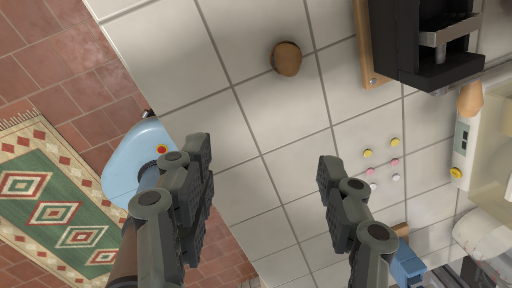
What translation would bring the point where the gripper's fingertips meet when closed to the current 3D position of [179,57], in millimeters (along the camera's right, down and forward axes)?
(-83, -105, 102)

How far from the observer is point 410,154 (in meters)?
0.370

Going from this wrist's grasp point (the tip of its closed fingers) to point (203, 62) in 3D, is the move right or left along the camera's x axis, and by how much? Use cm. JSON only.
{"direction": "left", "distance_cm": 6.0}

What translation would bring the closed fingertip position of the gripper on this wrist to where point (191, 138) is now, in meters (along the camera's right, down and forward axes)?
(-0.040, -0.020, -0.013)

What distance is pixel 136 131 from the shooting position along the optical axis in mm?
949

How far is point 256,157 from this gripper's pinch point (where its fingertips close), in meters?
0.177

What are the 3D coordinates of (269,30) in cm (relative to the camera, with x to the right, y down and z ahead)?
(1.4, -11.6, 24.9)

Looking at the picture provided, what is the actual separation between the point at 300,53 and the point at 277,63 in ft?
0.080

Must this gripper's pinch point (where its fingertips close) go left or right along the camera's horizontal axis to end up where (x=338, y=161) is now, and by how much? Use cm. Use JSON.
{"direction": "right", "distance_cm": 4.2}

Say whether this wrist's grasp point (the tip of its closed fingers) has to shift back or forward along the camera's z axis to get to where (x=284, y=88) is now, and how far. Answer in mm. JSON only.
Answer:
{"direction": "forward", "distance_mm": 138}

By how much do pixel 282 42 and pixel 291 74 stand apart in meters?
0.032

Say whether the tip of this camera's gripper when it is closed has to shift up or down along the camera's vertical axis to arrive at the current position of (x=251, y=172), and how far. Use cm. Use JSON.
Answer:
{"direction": "down", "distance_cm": 2.2}

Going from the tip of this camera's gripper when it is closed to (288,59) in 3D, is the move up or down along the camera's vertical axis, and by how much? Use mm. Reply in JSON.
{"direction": "up", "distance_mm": 100}

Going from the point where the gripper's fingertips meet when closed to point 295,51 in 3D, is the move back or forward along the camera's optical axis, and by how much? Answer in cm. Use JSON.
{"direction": "forward", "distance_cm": 9.3}

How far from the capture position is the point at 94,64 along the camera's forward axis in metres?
1.037

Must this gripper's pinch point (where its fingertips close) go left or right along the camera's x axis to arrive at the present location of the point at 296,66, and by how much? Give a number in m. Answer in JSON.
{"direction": "right", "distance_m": 0.035}

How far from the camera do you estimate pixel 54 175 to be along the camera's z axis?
124.2cm

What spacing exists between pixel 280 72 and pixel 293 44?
0.030 metres

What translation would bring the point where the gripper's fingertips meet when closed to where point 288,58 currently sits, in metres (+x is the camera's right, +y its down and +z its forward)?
(0.027, -0.101, 0.094)

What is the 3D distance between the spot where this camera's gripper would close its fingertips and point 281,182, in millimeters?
212
